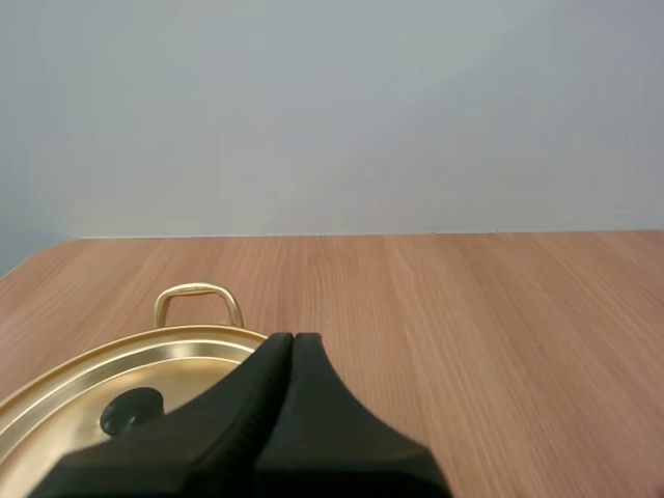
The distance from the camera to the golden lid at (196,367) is 225 mm.
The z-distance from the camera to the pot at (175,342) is 232 mm.
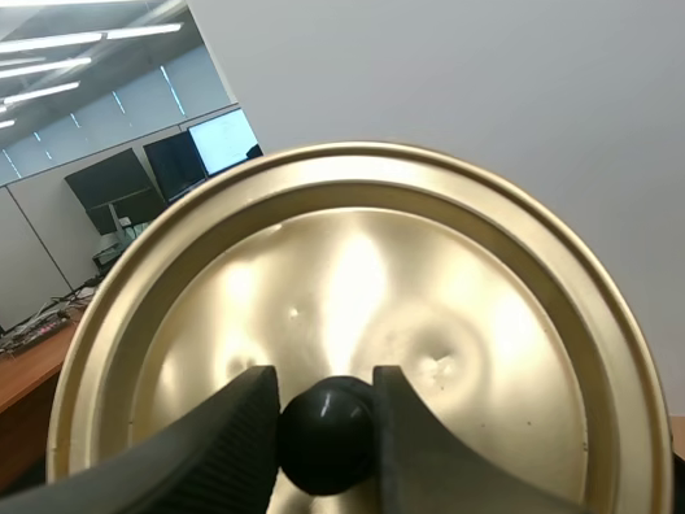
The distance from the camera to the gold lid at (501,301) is 139 mm.
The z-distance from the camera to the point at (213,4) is 655 mm.
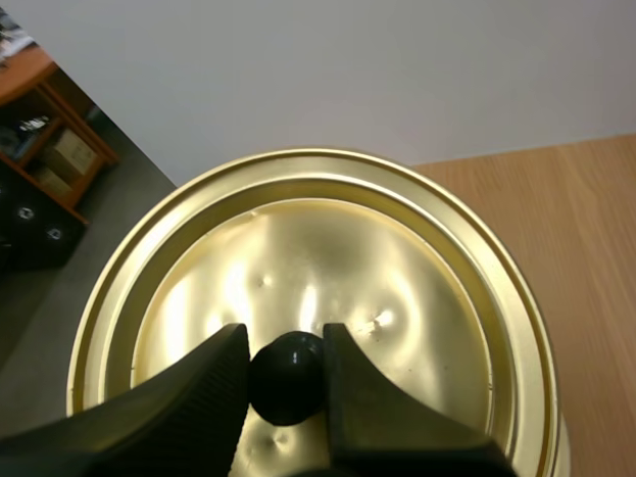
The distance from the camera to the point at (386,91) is 433 mm.
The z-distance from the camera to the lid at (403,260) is 143 mm.
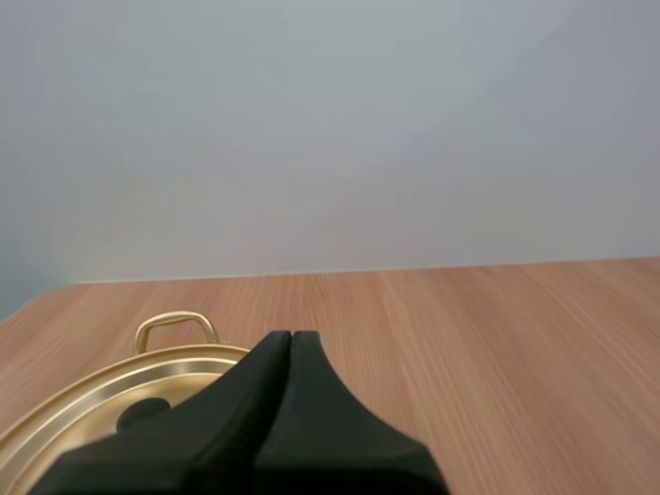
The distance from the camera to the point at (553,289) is 454 mm.
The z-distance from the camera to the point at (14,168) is 440 mm.
